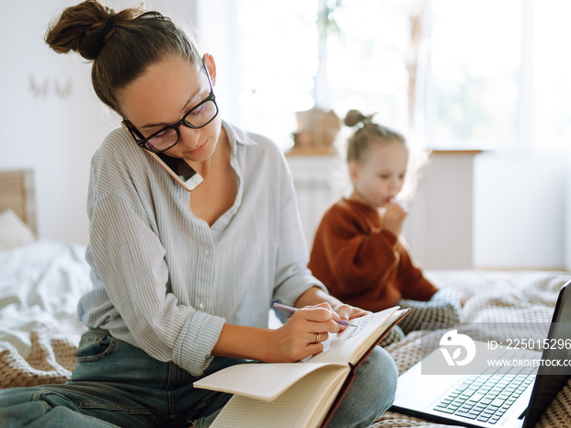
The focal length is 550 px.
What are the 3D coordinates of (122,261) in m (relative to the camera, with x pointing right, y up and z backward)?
(-0.25, -0.07, -0.85)

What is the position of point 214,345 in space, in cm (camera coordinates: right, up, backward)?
(-11, -20, -82)

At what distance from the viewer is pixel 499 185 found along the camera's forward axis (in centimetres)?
370

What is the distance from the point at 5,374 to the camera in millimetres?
1020

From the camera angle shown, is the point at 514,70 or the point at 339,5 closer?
the point at 339,5

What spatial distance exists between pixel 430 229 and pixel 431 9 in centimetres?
148

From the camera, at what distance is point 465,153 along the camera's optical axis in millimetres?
2869

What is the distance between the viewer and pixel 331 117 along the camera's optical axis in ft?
9.88

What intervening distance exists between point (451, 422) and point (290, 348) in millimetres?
292

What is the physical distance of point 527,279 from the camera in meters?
1.70

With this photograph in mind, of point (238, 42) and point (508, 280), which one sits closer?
point (508, 280)

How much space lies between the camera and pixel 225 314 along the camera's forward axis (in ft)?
3.27

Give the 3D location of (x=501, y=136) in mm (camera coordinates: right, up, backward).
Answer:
(1437, 517, -3671)

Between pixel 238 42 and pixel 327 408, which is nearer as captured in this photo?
pixel 327 408

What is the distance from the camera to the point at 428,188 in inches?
115

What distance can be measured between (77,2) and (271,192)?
1.66ft

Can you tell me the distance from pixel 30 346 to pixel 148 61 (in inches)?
31.0

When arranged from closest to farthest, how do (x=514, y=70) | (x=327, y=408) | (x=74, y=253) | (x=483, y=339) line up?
1. (x=327, y=408)
2. (x=483, y=339)
3. (x=74, y=253)
4. (x=514, y=70)

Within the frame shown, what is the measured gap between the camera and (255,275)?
3.46 feet

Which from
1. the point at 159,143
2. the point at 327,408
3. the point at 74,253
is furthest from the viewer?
the point at 74,253

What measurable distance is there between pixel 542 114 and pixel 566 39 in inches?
18.9

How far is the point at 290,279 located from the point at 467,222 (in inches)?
81.1

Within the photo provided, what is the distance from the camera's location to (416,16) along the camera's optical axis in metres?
3.05
